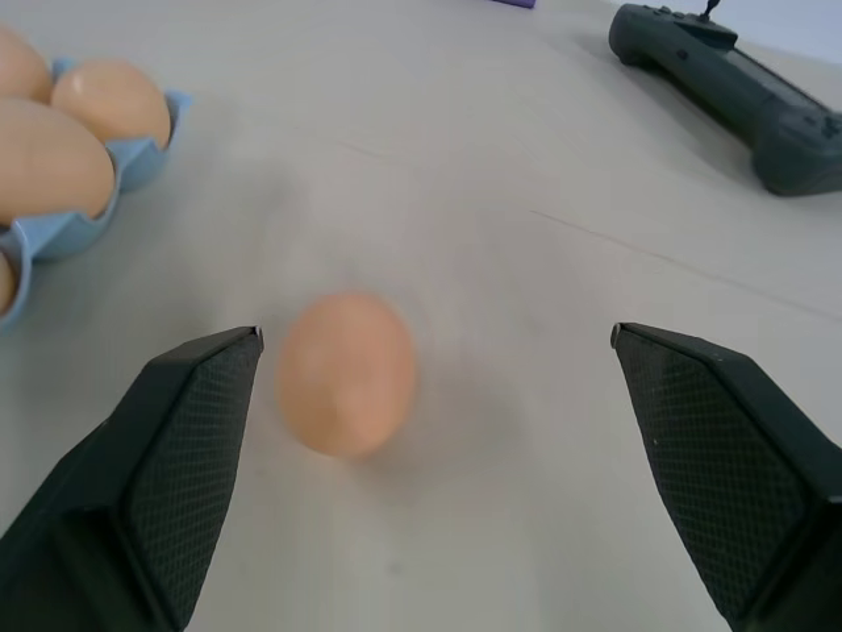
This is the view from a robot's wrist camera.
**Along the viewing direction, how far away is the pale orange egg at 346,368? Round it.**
It's 14 centimeters away.

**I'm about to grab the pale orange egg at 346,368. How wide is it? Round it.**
That'd be about 4 centimeters.

